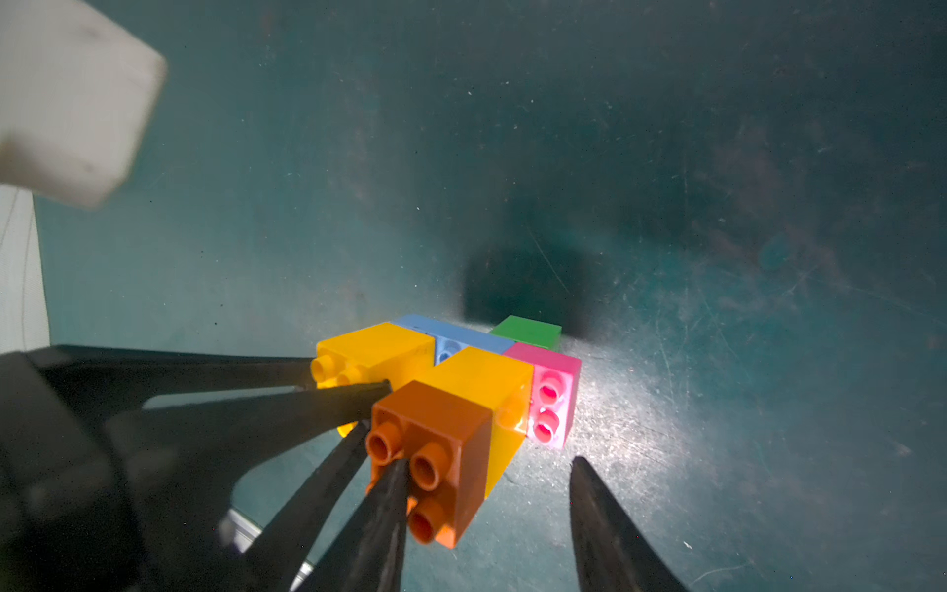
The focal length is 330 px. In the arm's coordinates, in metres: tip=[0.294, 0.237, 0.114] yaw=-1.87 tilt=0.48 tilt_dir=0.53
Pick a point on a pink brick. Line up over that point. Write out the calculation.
Pink brick: pixel (557, 368)
Spot straight below the gripper: (481, 481)
Offset right in the picture ≈ 0.015 m
Offset up in the picture ≈ 0.019 m
Picture right, in the arm's axes = (cos(yaw), sin(yaw)) = (cos(-1.87), sin(-1.87)) = (-0.295, -0.956)
Picture up, in the arm's axes = (-sin(yaw), cos(yaw)) = (0.956, -0.295)
Move = offset right × picture right + offset up × picture up = 0.015 × (-0.295, -0.956) + 0.019 × (0.956, -0.295) = (0.014, -0.020) m
Goal = tip + move = (0.294, 0.237) + (0.014, -0.020) = (0.308, 0.217) m
Distance to move = √(0.014² + (-0.020)²) = 0.024 m
Lined up before the move (within 0.02 m)? 0.024 ≥ 0.02, so no
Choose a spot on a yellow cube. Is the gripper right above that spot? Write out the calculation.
Yellow cube: pixel (491, 379)
Spot straight below the gripper: (481, 481)
Offset right in the picture ≈ -0.005 m, after correcting for the viewing angle (in raw pixels, the point is right of the landing spot)
Offset up in the picture ≈ 0.019 m
Picture right, in the arm's axes = (cos(yaw), sin(yaw)) = (cos(-1.87), sin(-1.87)) = (-0.295, -0.956)
Picture up, in the arm's axes = (-sin(yaw), cos(yaw)) = (0.956, -0.295)
Move = offset right × picture right + offset up × picture up = -0.005 × (-0.295, -0.956) + 0.019 × (0.956, -0.295) = (0.020, -0.001) m
Goal = tip + move = (0.294, 0.237) + (0.020, -0.001) = (0.314, 0.236) m
Distance to move = √(0.020² + (-0.001)²) = 0.02002 m
Lined up (within 0.02 m)? 0.02002 ≥ 0.02, so no
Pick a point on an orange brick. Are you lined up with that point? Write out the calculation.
Orange brick: pixel (432, 428)
Spot straight below the gripper: (481, 481)
Offset right in the picture ≈ -0.011 m
Offset up in the picture ≈ 0.018 m
Picture right, in the arm's axes = (cos(yaw), sin(yaw)) = (cos(-1.87), sin(-1.87)) = (-0.295, -0.956)
Picture up, in the arm's axes = (-sin(yaw), cos(yaw)) = (0.956, -0.295)
Move = offset right × picture right + offset up × picture up = -0.011 × (-0.295, -0.956) + 0.018 × (0.956, -0.295) = (0.020, 0.005) m
Goal = tip + move = (0.294, 0.237) + (0.020, 0.005) = (0.314, 0.242) m
Distance to move = √(0.020² + 0.005²) = 0.021 m
Lined up (within 0.02 m)? 0.021 ≥ 0.02, so no
